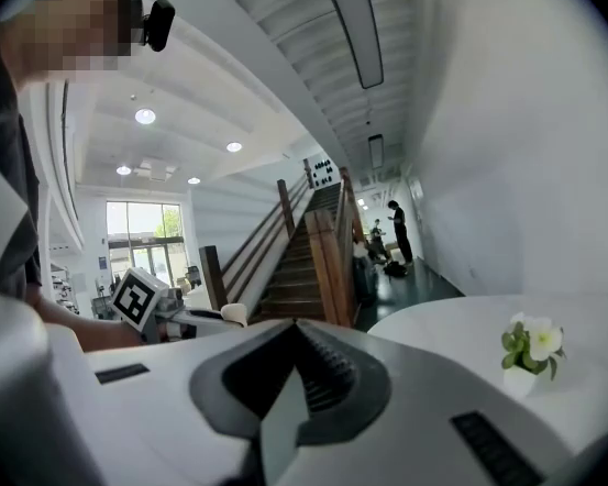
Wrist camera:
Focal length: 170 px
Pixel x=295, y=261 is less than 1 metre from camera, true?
No.
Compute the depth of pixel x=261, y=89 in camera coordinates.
3.49 metres.
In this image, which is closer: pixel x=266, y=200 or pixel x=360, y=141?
Pixel x=360, y=141.
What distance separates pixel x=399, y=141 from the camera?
2.61 metres.
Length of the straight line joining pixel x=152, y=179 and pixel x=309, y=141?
6.17 metres.
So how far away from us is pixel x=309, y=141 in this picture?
5.61 metres.
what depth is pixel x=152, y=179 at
4.62 metres.
